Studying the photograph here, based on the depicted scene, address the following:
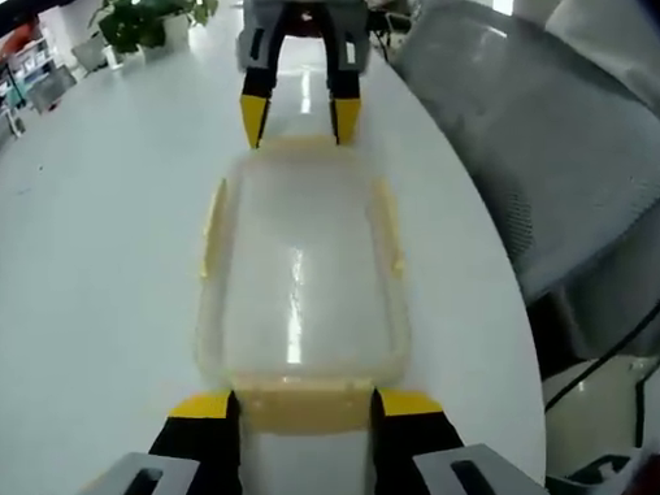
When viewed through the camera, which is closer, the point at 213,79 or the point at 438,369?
the point at 438,369

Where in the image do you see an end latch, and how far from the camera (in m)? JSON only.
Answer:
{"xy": [303, 404], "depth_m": 0.111}

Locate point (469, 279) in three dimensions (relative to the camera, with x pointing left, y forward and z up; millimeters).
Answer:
(-91, 162, -20)

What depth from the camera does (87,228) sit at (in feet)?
0.57

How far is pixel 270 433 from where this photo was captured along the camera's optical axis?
4.27 inches

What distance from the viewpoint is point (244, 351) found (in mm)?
132

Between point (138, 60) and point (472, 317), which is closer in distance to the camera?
point (472, 317)

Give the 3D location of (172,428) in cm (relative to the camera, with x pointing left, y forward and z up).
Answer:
(5.0, 6.5, -5.9)

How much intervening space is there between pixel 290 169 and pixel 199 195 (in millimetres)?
75

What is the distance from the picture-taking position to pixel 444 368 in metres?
0.13

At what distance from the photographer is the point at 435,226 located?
18.6 centimetres

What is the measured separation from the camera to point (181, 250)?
16.6 cm

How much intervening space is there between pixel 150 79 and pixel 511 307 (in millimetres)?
674

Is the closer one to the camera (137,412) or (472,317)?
(137,412)

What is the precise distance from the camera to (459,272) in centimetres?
16.5

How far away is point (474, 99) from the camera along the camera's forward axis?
254 millimetres

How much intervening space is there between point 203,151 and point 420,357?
0.24 meters

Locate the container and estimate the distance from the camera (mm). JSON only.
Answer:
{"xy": [300, 276], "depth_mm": 159}

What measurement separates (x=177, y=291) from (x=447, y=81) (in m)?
0.39
